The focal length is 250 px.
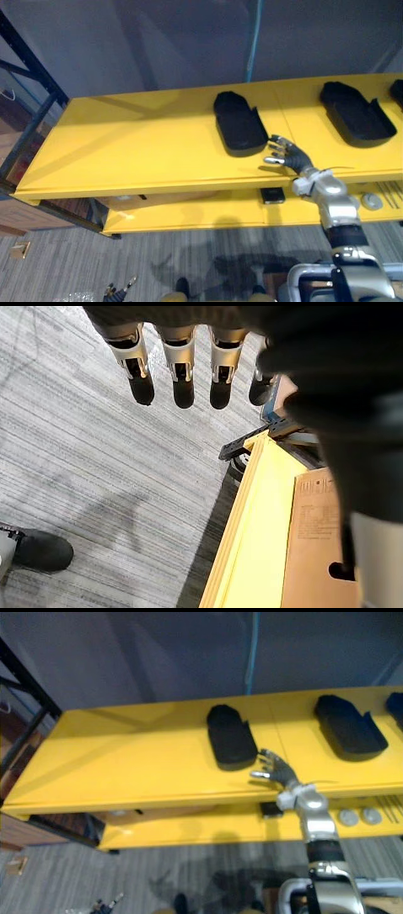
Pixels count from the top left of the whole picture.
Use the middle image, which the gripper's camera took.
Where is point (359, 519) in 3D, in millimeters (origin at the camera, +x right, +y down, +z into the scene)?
(37, 15, 62)

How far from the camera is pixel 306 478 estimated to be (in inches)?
24.75

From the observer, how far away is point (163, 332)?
116mm

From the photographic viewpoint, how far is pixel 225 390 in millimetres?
176

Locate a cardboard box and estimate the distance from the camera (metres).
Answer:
(311, 557), 0.515 metres

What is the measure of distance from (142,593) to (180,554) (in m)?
0.125

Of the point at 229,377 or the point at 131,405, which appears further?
the point at 131,405

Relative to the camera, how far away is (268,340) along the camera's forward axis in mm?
60

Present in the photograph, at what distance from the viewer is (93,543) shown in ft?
1.897

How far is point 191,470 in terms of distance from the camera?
74.5cm

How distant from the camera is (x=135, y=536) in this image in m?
0.627

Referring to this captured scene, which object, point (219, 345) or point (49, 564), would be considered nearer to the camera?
point (219, 345)

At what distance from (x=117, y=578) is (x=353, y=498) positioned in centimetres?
62.4

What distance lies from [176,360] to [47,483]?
1.744 feet

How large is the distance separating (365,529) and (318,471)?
1.944ft

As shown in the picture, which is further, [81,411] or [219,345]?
[81,411]

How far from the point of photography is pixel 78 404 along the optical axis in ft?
2.038

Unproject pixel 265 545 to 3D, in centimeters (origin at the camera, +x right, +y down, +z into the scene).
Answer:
(13.8, 19.0, 56.6)
